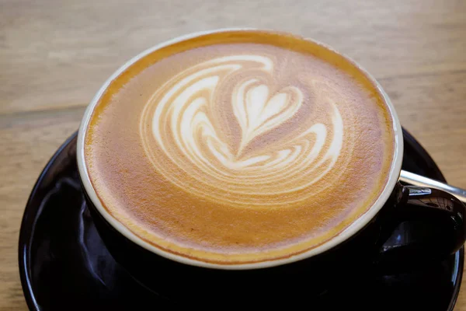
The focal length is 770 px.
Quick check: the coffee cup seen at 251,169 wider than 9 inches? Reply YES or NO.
NO
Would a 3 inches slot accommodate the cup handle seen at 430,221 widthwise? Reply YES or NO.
YES
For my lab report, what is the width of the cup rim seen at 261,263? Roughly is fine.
4 inches
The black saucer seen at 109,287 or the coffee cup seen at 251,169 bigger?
The black saucer
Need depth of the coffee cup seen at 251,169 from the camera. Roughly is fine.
10 inches
